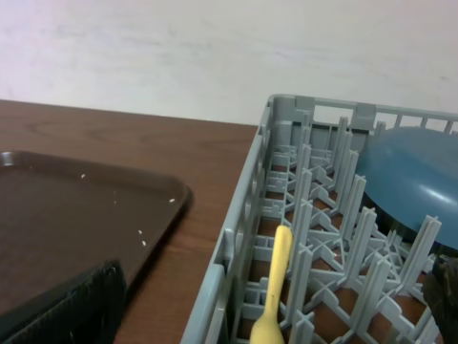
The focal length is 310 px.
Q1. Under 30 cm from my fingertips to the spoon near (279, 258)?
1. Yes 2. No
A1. 1.

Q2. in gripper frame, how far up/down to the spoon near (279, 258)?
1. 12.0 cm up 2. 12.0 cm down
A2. 2.

